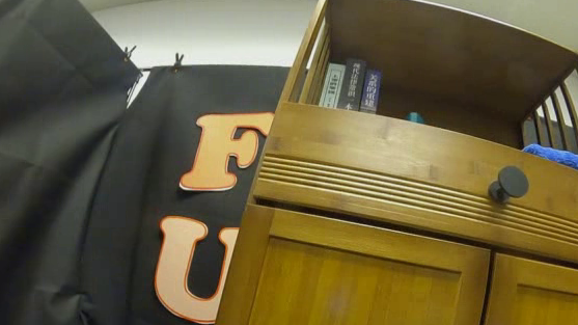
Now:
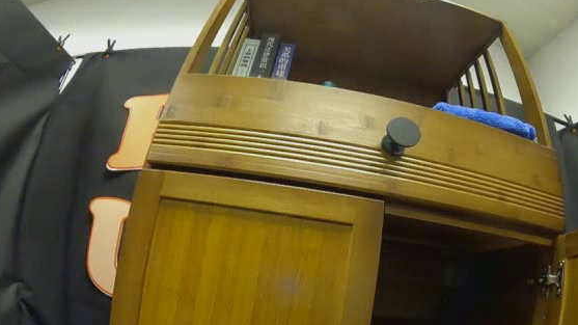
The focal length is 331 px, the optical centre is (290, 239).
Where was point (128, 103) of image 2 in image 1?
[200, 121]
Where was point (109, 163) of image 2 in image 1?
[182, 182]
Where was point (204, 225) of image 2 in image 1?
[316, 268]
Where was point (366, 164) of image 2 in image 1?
[474, 212]
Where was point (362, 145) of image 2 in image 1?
[470, 192]
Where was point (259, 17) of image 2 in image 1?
[340, 40]
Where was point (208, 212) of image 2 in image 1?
[319, 254]
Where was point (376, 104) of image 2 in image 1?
[479, 147]
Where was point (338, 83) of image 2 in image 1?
[426, 116]
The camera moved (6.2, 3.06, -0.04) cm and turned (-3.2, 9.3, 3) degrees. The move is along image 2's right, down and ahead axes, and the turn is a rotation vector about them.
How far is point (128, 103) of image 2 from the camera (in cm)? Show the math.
Same point in image 1: (200, 121)
Lens distortion: too large to triangulate
Estimated depth ≈ 87.2 cm
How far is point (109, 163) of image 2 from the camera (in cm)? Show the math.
Same point in image 1: (182, 182)
Lens distortion: too large to triangulate
Estimated depth ≈ 86.0 cm
